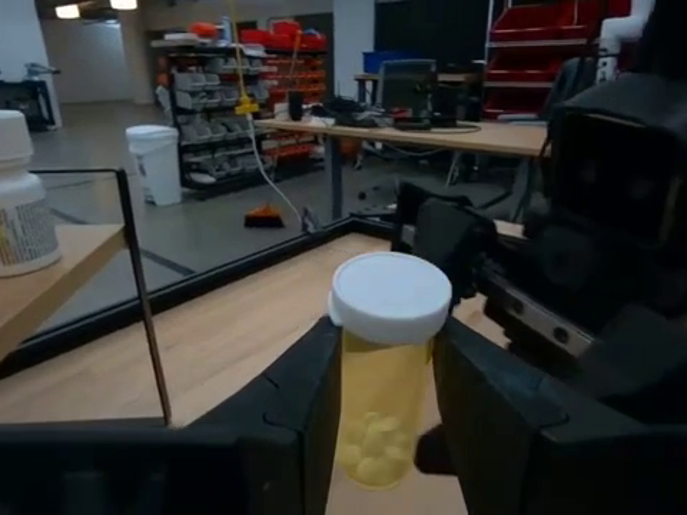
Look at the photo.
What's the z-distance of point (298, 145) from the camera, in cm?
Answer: Point (298, 145) appears at a camera distance of 415.4 centimetres.
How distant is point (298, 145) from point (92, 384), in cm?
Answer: A string stretched from point (92, 384) to point (298, 145) would measure 395.1 centimetres.
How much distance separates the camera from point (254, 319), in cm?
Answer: The depth of point (254, 319) is 46.2 centimetres.
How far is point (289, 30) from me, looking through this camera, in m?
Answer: The z-distance from the camera to point (289, 30) is 4.028 metres.
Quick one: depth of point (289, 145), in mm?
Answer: The estimated depth of point (289, 145) from the camera is 4103 millimetres.
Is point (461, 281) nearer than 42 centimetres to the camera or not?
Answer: yep
